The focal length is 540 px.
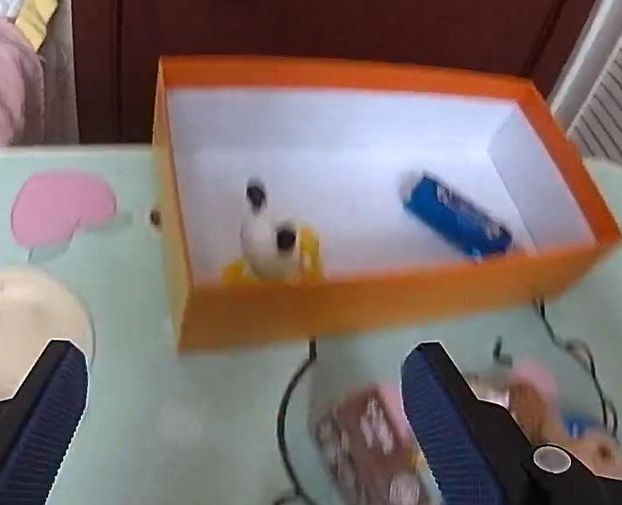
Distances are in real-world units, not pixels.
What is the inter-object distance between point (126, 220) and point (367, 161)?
152 millimetres

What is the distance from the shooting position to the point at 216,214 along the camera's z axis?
28.3 cm

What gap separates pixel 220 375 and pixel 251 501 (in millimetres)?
60

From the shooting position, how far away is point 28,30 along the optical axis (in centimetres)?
54.5

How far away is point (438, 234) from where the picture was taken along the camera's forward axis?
0.318m

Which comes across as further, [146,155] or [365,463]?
[146,155]

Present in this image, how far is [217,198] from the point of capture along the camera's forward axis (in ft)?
0.947

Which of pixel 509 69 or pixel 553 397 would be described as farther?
pixel 509 69

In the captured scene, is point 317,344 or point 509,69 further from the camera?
point 509,69

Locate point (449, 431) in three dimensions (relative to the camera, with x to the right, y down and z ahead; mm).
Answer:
(25, 32, 92)

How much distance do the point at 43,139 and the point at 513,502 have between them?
0.685 metres

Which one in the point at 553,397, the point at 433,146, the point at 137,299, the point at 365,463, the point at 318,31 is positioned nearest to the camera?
the point at 365,463

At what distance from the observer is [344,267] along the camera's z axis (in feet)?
0.942

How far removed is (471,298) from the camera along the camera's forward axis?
265 millimetres

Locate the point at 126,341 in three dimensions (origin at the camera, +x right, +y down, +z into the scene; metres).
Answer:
(-0.083, 0.041, 0.235)

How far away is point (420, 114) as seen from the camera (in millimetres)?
322

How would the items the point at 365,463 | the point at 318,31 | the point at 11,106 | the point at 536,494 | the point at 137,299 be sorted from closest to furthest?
the point at 536,494 → the point at 365,463 → the point at 137,299 → the point at 11,106 → the point at 318,31

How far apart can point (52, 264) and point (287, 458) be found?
14.5cm

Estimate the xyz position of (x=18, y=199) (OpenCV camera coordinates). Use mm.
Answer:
(-155, -26, 257)

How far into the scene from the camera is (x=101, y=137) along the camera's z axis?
0.827m

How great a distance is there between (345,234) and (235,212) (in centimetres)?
6.2

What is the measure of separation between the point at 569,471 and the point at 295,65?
9.38 inches

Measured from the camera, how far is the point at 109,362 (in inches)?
8.91
